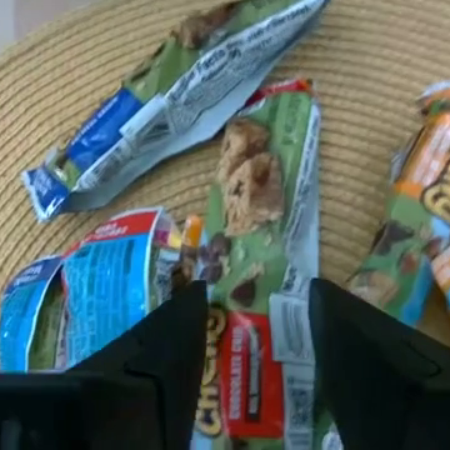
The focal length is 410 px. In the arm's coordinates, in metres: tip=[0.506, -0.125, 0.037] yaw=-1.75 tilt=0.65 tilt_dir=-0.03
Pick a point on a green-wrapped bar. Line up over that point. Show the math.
Green-wrapped bar: at (259, 238)
Going straight down, the gripper lands at: (262, 302)
Gap right in the picture ≈ -0.001 m
Gap up in the picture ≈ 0.020 m
Picture right, in the arm's axes = (cos(yaw), sin(yaw)) = (cos(-1.75), sin(-1.75)) = (-0.178, -0.984)
Picture up, in the arm's axes = (-sin(yaw), cos(yaw)) = (0.984, -0.178)
Move = gap right × picture right + gap up × picture up = -0.001 × (-0.178, -0.984) + 0.020 × (0.984, -0.178) = (0.020, -0.003) m
Target = tip + move = (0.506, -0.125) + (0.020, -0.003) = (0.526, -0.128) m
Length of the move = √(0.020² + (-0.003)²) = 0.02022 m
Lined up before the move (within 0.02 m)? 0.02022 ≥ 0.02, so no
